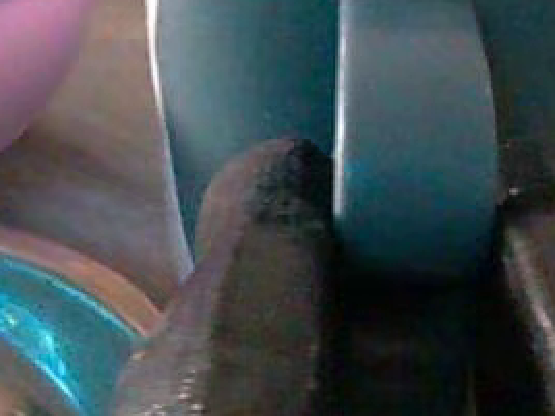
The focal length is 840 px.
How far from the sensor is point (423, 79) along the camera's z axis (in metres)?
0.076

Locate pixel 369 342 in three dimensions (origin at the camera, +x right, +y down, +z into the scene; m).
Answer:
(0.009, 0.012, 0.079)

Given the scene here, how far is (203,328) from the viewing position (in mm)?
64

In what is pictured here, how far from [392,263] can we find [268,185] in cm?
1.4

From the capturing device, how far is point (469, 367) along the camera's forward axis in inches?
3.18

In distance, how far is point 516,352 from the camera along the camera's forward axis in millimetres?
66

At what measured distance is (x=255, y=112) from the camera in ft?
0.364

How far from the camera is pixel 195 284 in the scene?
6.9 centimetres

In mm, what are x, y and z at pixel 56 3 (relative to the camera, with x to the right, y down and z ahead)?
(-44, -42, 170)

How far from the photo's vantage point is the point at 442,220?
0.072m

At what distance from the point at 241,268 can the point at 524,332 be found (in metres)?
0.023

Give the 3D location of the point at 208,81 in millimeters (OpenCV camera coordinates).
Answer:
(-9, -18, 116)

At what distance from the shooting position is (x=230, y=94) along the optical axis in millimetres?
113

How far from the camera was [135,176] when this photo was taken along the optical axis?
19.0 cm

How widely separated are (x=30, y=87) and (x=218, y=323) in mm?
129

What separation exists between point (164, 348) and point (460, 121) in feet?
0.104
